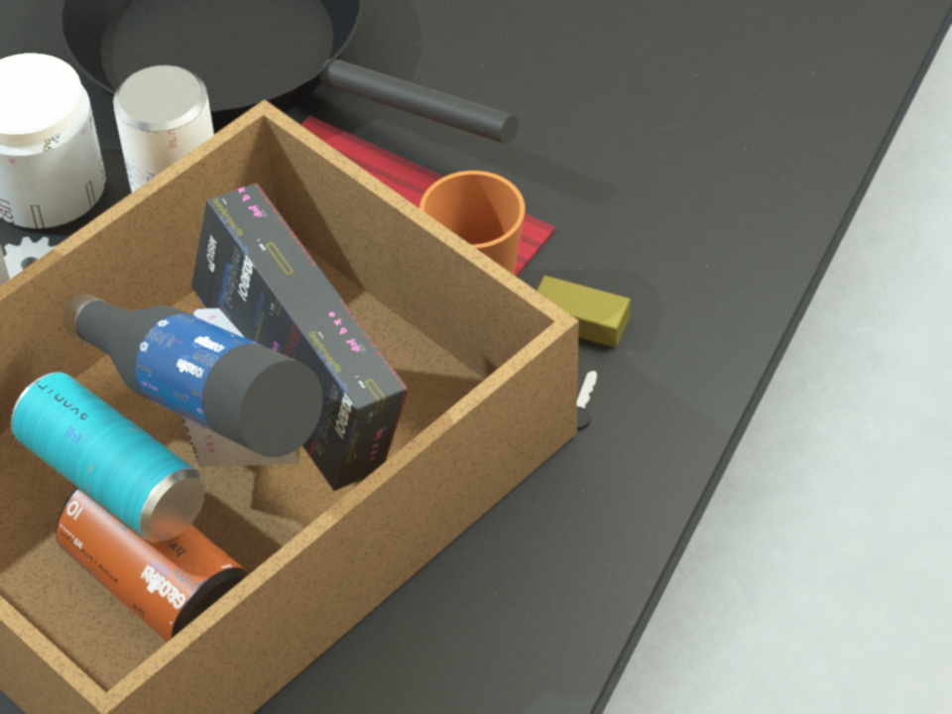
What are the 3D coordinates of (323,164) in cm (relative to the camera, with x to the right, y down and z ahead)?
(-10.5, -13.3, 157.7)

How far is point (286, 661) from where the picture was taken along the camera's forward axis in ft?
4.68

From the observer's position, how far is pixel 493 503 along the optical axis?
152.7 centimetres

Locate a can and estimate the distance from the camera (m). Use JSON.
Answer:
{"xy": [146, 566], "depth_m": 1.426}

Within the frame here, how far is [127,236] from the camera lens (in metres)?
1.56

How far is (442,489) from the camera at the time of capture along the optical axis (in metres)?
1.46

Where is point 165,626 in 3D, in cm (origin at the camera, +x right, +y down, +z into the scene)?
(-19.4, 16.8, 142.0)

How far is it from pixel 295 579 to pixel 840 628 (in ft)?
3.10

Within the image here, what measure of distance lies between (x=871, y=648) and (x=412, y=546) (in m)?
0.83

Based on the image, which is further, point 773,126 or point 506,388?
point 773,126

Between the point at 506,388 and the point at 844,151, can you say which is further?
the point at 844,151

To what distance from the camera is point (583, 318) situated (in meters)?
1.60

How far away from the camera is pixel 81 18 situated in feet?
5.93

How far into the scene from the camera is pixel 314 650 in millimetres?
1449

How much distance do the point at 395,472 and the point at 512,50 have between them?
52.5 cm

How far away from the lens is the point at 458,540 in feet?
4.97

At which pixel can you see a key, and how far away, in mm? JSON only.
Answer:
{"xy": [584, 401], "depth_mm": 1583}

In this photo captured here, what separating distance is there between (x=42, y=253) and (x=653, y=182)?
0.46 meters

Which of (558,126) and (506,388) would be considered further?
(558,126)
